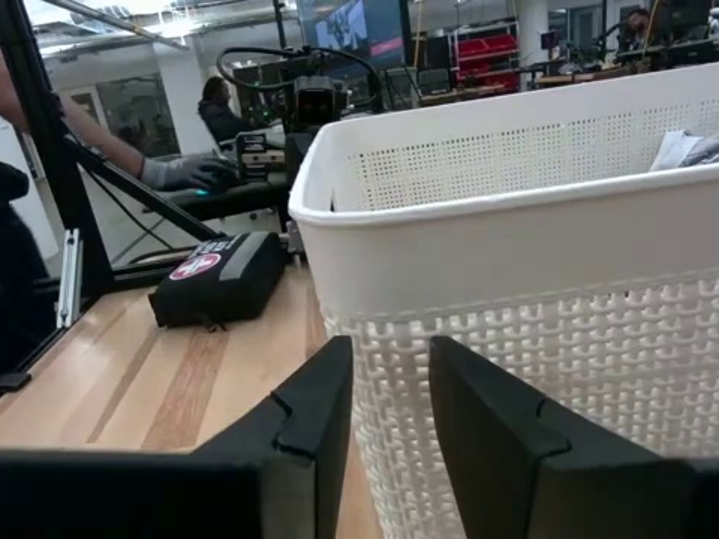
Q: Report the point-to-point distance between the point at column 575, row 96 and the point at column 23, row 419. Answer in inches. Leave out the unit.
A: 21.8
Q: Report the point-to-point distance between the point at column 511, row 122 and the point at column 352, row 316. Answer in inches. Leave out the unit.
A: 11.2
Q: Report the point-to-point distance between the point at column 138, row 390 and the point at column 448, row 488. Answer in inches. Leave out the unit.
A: 16.2
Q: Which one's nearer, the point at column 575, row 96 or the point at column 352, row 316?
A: point at column 352, row 316
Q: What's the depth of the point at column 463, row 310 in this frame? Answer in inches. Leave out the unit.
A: 4.6
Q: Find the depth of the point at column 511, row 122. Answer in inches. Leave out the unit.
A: 13.9
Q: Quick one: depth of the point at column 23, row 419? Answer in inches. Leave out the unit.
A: 17.6
